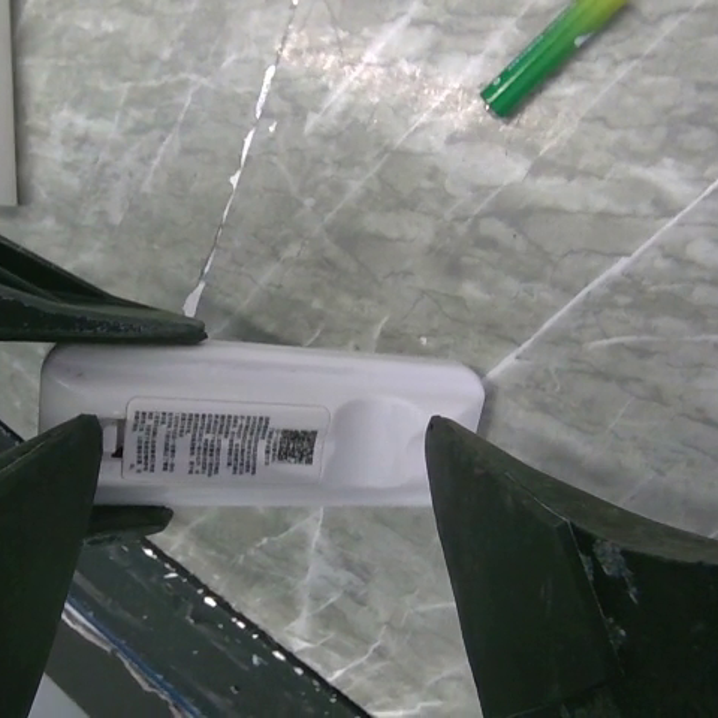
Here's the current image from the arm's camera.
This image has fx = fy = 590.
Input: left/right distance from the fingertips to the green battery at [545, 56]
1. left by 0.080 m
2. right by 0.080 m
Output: 2
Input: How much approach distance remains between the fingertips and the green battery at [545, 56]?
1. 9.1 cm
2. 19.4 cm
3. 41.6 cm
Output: 1
